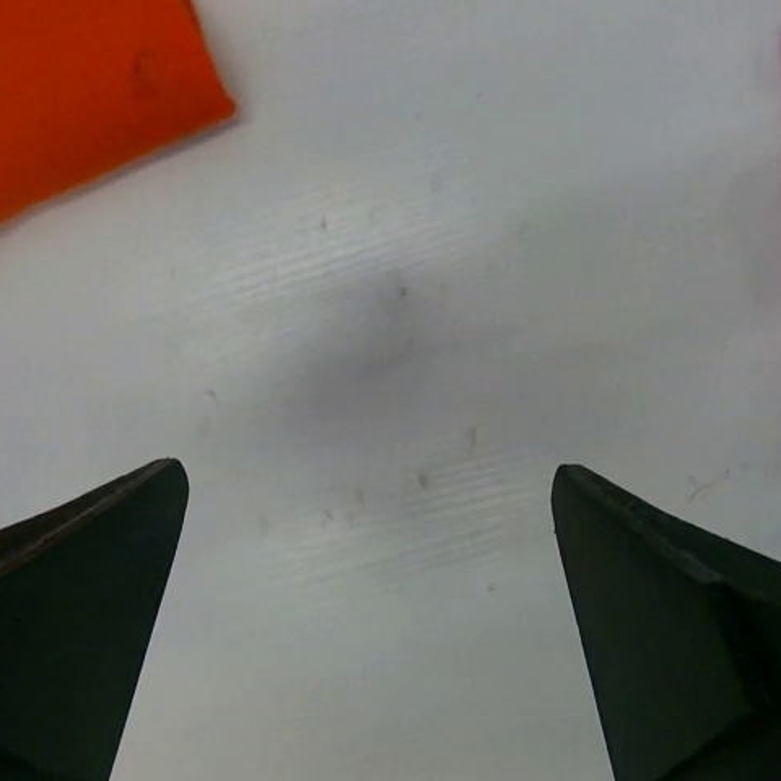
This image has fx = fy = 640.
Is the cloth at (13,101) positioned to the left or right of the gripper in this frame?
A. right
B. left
B.
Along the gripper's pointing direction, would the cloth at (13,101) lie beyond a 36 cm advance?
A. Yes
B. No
B.
